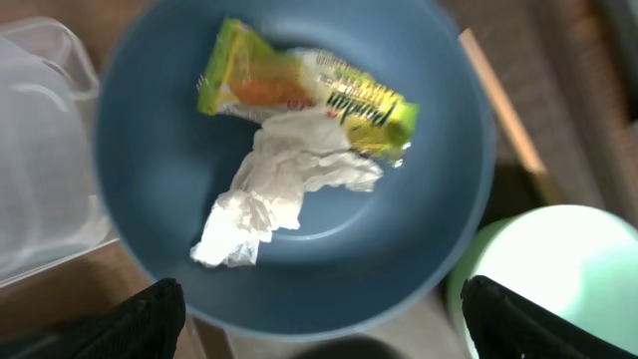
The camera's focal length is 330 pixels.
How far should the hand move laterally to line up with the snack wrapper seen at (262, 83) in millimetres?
left 34 mm
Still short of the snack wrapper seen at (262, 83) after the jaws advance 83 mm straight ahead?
yes
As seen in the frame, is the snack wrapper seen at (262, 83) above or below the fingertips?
above
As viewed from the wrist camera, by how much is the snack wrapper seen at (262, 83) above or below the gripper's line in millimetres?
up 40 mm
